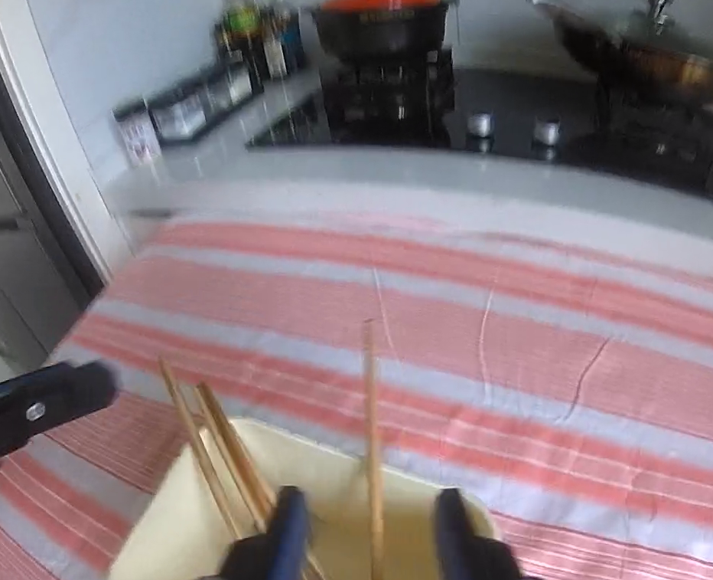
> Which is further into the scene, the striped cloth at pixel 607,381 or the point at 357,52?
The point at 357,52 is the more distant one.
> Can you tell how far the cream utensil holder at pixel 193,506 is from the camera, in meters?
The depth is 0.216 meters.
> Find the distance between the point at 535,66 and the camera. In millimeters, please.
The camera is 851 millimeters from the point at 535,66.
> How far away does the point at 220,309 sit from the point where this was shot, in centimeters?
Somewhere near 48.6 centimeters.
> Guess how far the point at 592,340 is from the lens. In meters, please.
Estimated at 0.384 meters.
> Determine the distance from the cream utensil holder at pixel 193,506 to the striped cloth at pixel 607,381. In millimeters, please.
Estimated: 328 millimeters.
